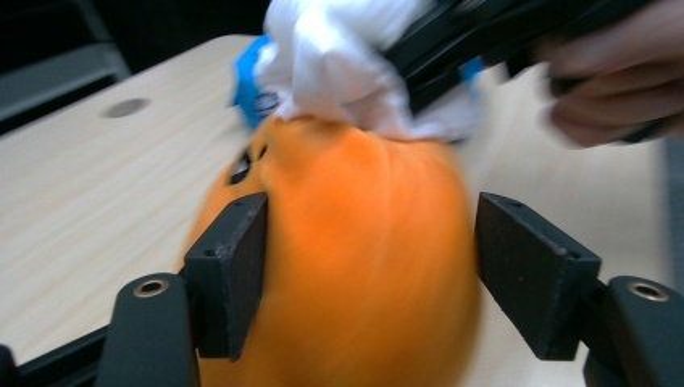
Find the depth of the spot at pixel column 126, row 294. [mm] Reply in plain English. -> The camera is separated from the spot at pixel column 126, row 294 by 61 mm.
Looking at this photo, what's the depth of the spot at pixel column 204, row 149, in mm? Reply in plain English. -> The range from the camera to the spot at pixel column 204, row 149 is 330 mm.
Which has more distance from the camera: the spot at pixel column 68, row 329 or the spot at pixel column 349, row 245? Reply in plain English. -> Of the spot at pixel column 349, row 245 and the spot at pixel column 68, row 329, the one with the larger depth is the spot at pixel column 68, row 329.
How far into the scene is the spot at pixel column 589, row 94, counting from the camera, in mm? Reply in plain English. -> The spot at pixel column 589, row 94 appears at a camera distance of 145 mm.
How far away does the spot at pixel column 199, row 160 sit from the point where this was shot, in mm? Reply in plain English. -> The spot at pixel column 199, row 160 sits 317 mm from the camera.
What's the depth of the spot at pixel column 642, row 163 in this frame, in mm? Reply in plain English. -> The image puts the spot at pixel column 642, row 163 at a depth of 250 mm.
